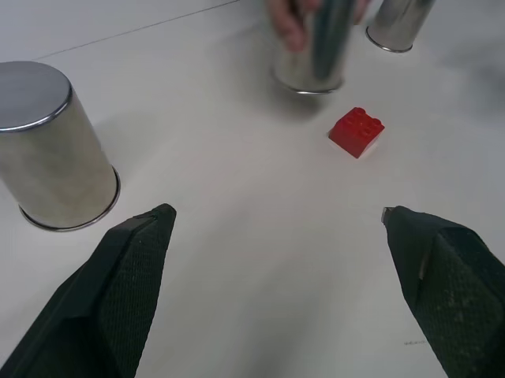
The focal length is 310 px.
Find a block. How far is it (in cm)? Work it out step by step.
Pixel: (355, 133)
Opposite edges: (343, 148), (368, 115)
Size in pixels = √((368 − 343)² + (148 − 115)²) = 41 px
Actual size ≈ 3.5 cm
Depth = focal length × actual size / size in pixels = 310 × 3.5 / 41 = 26.5 cm
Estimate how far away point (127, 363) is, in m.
0.066
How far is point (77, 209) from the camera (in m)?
0.191
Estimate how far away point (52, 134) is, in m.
0.150
